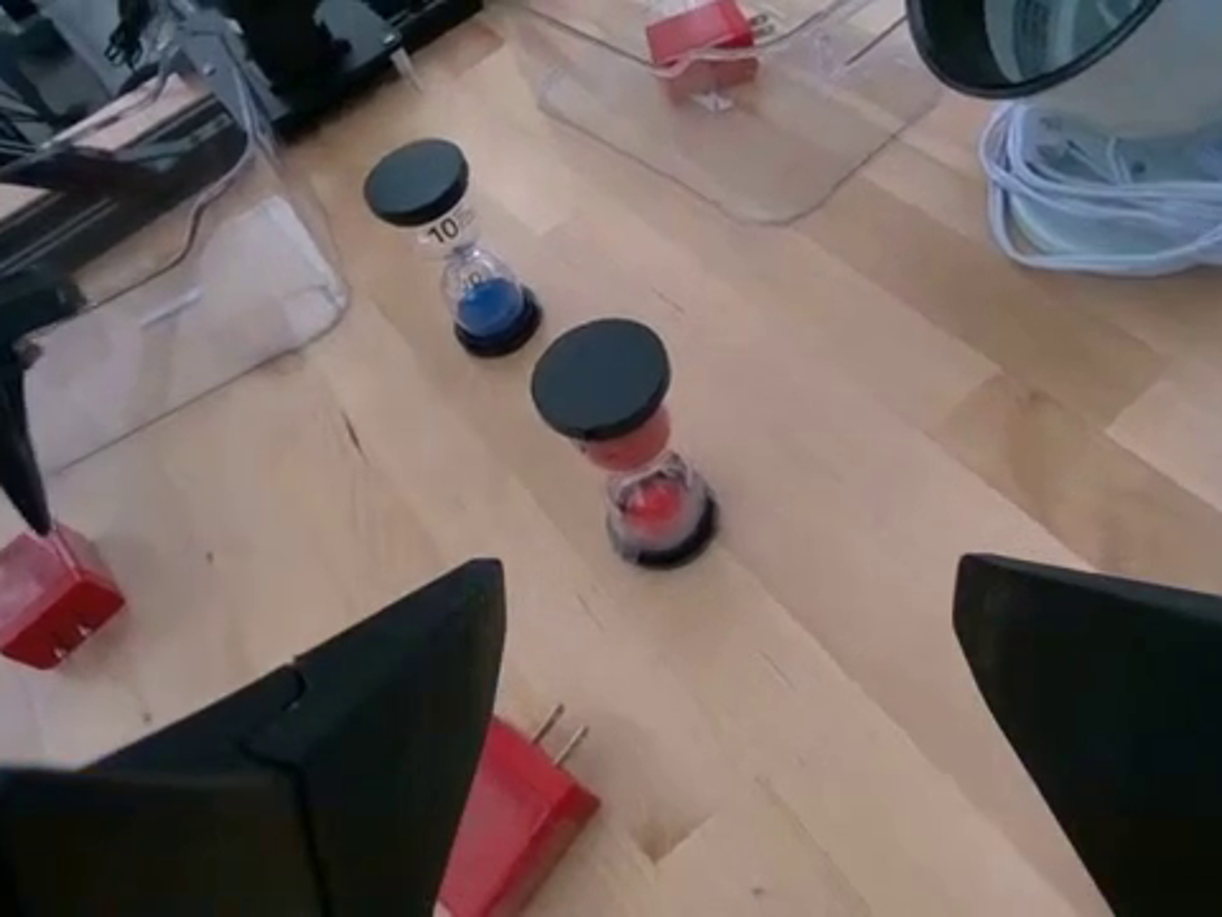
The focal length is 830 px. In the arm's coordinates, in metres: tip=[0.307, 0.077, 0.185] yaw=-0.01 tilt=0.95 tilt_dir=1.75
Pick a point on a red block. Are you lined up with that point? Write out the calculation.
Red block: pixel (47, 594)
Going straight down, the gripper lands at: (854, 829)
Error right in the picture ≈ -0.346 m
Error up in the picture ≈ 0.104 m
Picture right, in the arm's axes = (cos(yaw), sin(yaw)) = (cos(-0.01), sin(-0.01)) = (1.000, -0.010)
Picture up, in the arm's axes = (-sin(yaw), cos(yaw)) = (0.010, 1.000)
Move = error right × picture right + error up × picture up = -0.346 × (1.000, -0.010) + 0.104 × (0.010, 1.000) = (-0.345, 0.107) m
New position = tip + move = (0.307, 0.077) + (-0.345, 0.107) = (-0.038, 0.184) m
Distance to move = √((-0.345)² + 0.107²) = 0.361 m
Lined up (within 0.02 m)? 0.361 ≥ 0.02, so no
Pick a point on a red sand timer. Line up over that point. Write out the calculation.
Red sand timer: pixel (602, 378)
Going straight down, the gripper lands at: (854, 829)
Error right in the picture ≈ -0.059 m
Error up in the picture ≈ 0.122 m
Picture right, in the arm's axes = (cos(yaw), sin(yaw)) = (cos(-0.01), sin(-0.01)) = (1.000, -0.010)
Picture up, in the arm's axes = (-sin(yaw), cos(yaw)) = (0.010, 1.000)
Move = error right × picture right + error up × picture up = -0.059 × (1.000, -0.010) + 0.122 × (0.010, 1.000) = (-0.058, 0.123) m
New position = tip + move = (0.307, 0.077) + (-0.058, 0.123) = (0.249, 0.200) m
Distance to move = √((-0.058)² + 0.123²) = 0.136 m
Lined up before the move (within 0.02 m)? 0.136 ≥ 0.02, so no
